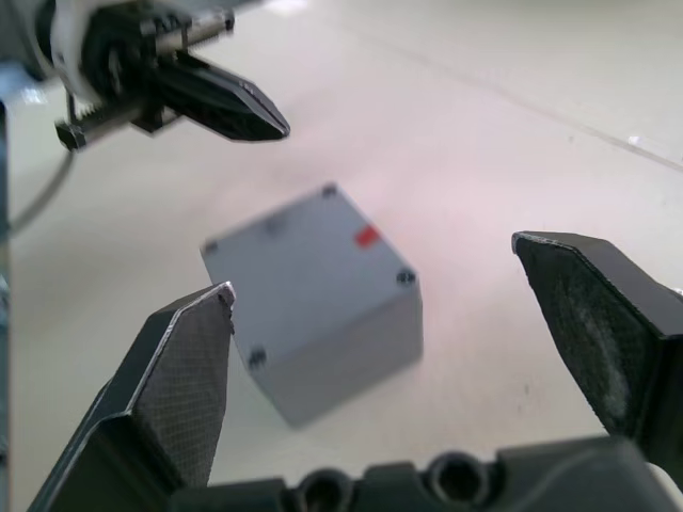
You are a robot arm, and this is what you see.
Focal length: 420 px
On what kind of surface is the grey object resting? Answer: A flat, pale, off-white surface
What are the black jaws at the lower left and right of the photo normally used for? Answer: Gripping and holding objects
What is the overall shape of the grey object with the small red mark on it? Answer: Box-shaped, roughly a cube
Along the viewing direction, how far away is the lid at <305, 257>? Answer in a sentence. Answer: The camera is 6.7 inches from the lid at <305, 257>.
